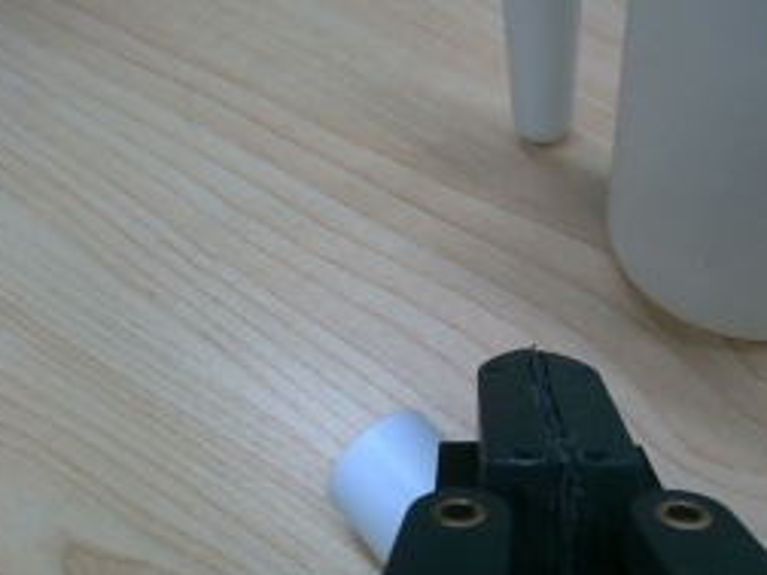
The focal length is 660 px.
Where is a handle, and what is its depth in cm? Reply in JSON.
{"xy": [537, 98], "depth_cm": 17.8}
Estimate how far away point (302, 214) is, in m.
0.188
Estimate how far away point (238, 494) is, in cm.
14.6
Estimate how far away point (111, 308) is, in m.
0.176
